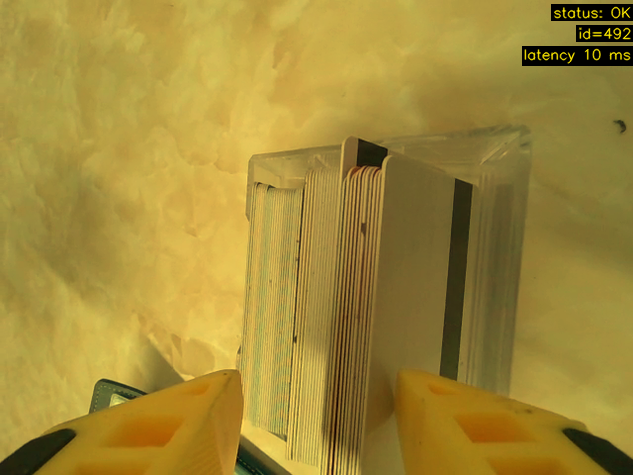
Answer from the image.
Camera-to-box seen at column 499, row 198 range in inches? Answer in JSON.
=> {"answer_in": 5.8}
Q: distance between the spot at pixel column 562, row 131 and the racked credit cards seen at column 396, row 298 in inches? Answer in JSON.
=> {"answer_in": 3.8}
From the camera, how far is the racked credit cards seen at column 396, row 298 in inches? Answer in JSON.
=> {"answer_in": 3.8}
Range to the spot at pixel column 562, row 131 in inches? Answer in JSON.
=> {"answer_in": 5.4}
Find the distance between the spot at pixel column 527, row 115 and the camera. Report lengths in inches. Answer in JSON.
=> {"answer_in": 5.7}
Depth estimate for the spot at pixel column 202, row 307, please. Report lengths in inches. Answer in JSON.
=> {"answer_in": 9.1}
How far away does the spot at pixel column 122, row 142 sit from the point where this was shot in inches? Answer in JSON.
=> {"answer_in": 10.9}
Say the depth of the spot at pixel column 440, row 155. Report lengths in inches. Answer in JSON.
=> {"answer_in": 6.3}
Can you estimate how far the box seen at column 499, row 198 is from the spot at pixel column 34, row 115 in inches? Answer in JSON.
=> {"answer_in": 15.6}
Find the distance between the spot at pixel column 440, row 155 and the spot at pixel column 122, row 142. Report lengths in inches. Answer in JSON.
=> {"answer_in": 8.9}
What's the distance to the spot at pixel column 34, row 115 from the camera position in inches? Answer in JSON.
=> {"answer_in": 13.7}
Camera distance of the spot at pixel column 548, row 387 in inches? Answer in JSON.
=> {"answer_in": 5.5}
